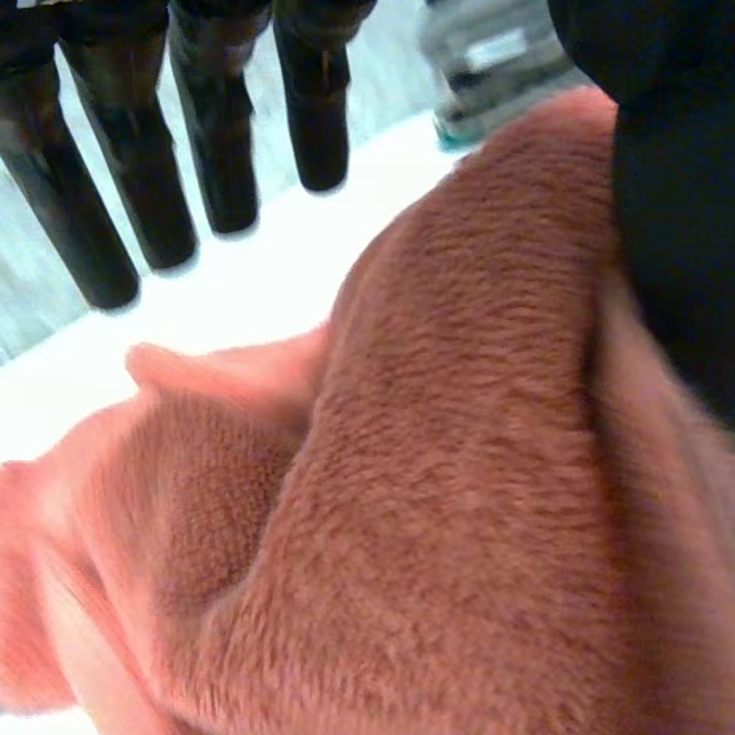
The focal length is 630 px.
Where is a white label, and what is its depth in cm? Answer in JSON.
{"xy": [505, 47], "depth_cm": 48.9}
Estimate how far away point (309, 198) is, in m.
0.705
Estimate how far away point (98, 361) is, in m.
0.489
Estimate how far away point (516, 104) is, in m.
0.504
